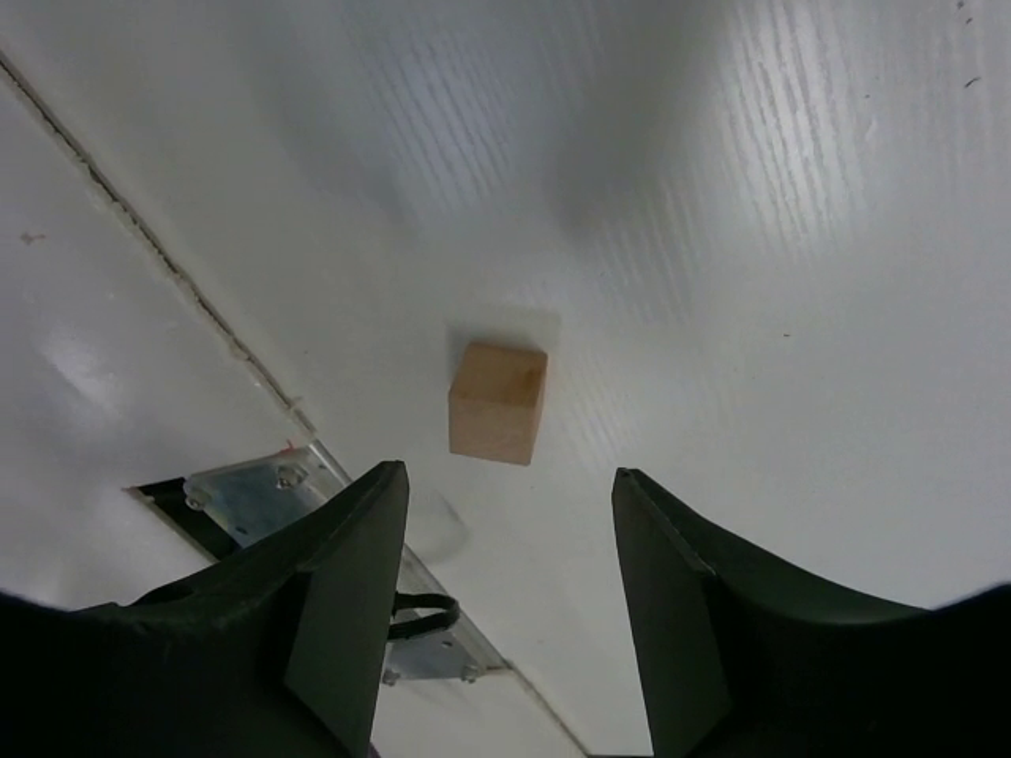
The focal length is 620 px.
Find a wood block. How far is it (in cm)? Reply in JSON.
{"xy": [496, 395], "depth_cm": 21.2}
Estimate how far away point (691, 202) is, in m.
0.181
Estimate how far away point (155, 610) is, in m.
0.061
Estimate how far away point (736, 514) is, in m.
0.263
